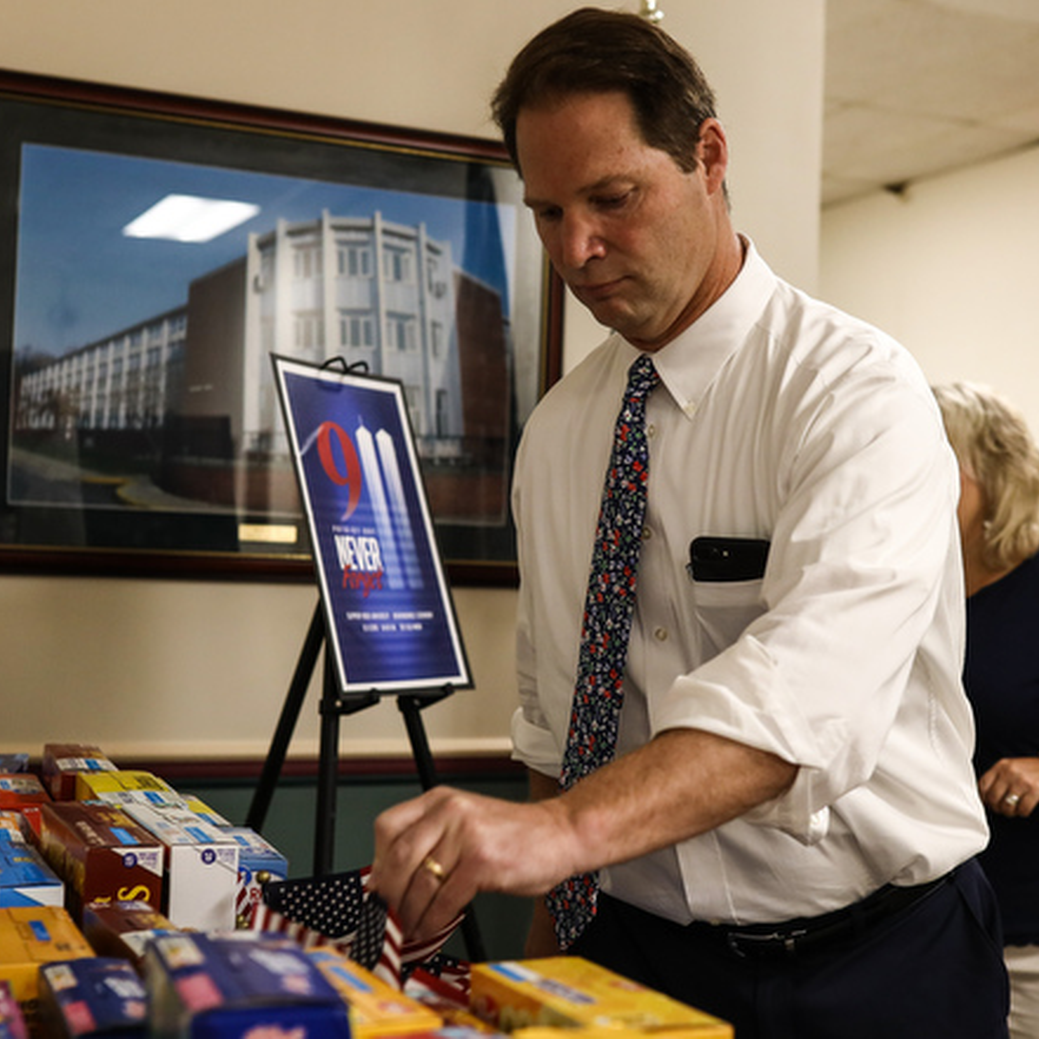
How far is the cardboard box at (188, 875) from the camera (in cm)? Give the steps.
Edge pixels: (123, 804), (232, 930)
Physical span ~ 16.0 cm
Span in the image = sqrt((232 - 123)**2 + (930 - 804)**2) = 167 px
Focal length ~ 1500 px
Distance from the camera = focal length * physical span / span in the image = 1500 * 16.0 / 167 = 143.7 cm
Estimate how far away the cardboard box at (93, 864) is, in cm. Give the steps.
Edge pixels: (41, 853), (163, 853)
Physical span ~ 11.5 cm
Span in the image = 163 - 41 = 122 px
Distance from the camera = focal length * physical span / span in the image = 1500 * 11.5 / 122 = 141.4 cm
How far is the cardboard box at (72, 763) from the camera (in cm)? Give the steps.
Edge pixels: (41, 768), (115, 767)
Physical span ~ 10.3 cm
Span in the image = sqrt((115 - 41)**2 + (768 - 767)**2) = 74 px
Distance from the camera = focal length * physical span / span in the image = 1500 * 10.3 / 74 = 208.8 cm
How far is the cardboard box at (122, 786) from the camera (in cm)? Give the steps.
Edge pixels: (75, 790), (178, 794)
Physical span ~ 12.9 cm
Span in the image = sqrt((178 - 75)**2 + (794 - 790)**2) = 103 px
Distance from the camera = focal length * physical span / span in the image = 1500 * 12.9 / 103 = 187.9 cm
